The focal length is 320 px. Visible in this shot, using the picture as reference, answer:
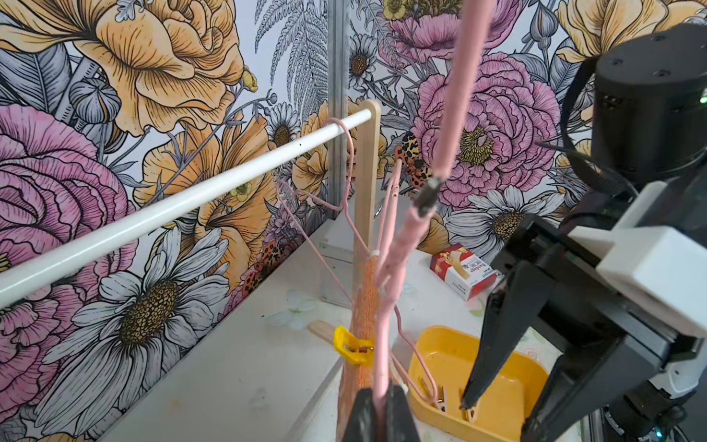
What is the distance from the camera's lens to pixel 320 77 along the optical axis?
0.805 m

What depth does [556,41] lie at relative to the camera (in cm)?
59.4

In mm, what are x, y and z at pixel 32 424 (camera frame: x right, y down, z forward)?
(-412, 248, 459)

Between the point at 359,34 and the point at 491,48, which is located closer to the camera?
the point at 491,48

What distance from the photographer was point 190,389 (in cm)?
59.6

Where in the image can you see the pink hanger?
[452, 96]

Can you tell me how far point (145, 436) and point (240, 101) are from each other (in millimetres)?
537

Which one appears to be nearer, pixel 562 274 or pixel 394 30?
pixel 562 274

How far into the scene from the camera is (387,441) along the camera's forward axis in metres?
0.070

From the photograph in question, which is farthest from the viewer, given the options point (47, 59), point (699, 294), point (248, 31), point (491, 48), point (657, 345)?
point (491, 48)

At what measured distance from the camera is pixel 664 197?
105 mm

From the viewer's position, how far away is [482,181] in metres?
0.790

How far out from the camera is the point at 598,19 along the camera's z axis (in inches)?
21.63

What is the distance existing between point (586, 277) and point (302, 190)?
760 millimetres

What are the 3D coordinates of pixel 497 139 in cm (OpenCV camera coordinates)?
(33.9, -17.9, 72.7)

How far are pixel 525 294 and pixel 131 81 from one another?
50.8cm

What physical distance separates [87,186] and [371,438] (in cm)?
49.9

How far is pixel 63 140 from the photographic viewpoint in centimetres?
40.2
